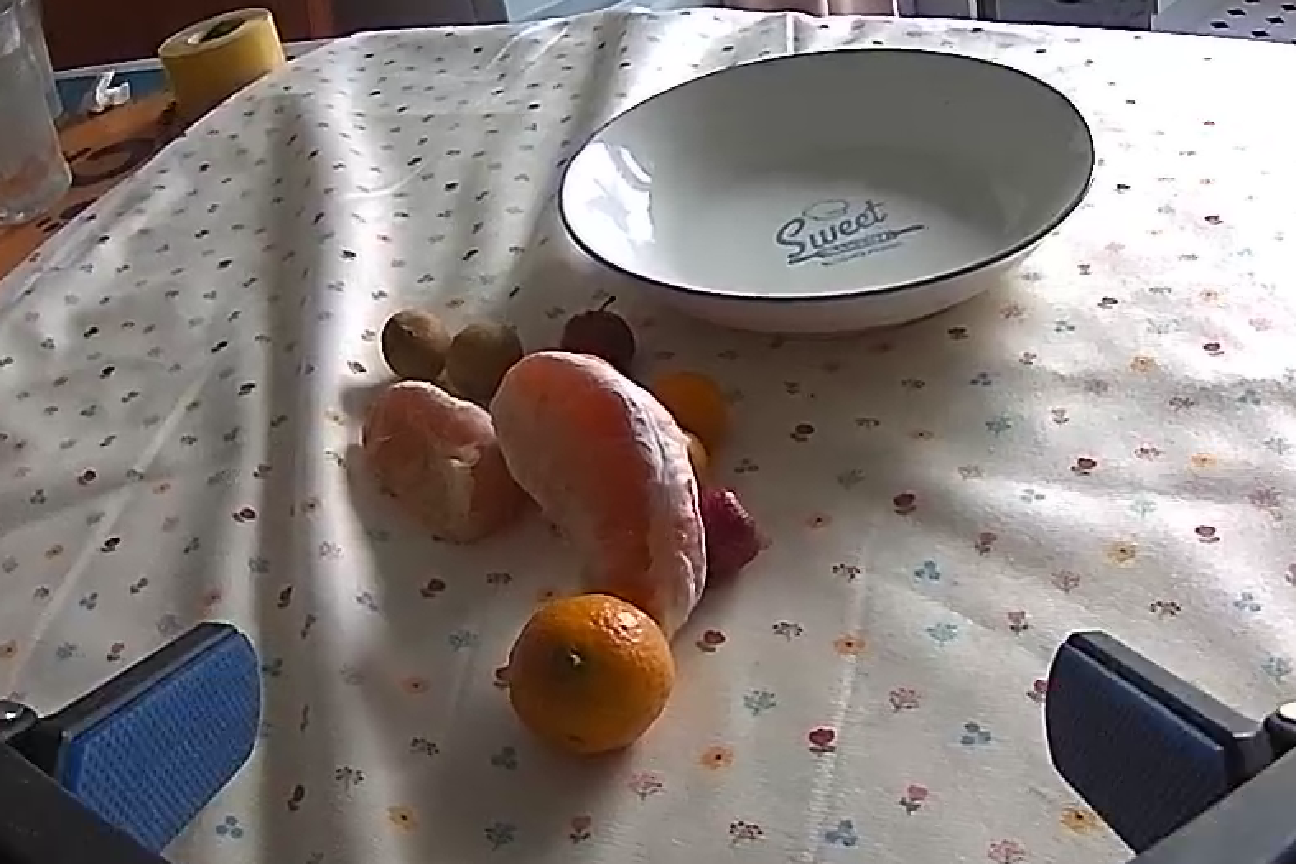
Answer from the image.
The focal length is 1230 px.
Query: Which way should I slide the crop box to centre the white plate at pixel 1058,130, left or right?
Result: Right.
Query: After applying np.flipud to the image, which would appear lower, the small whole orange at pixel 592,673 or the long peeled segment?
Result: The long peeled segment.
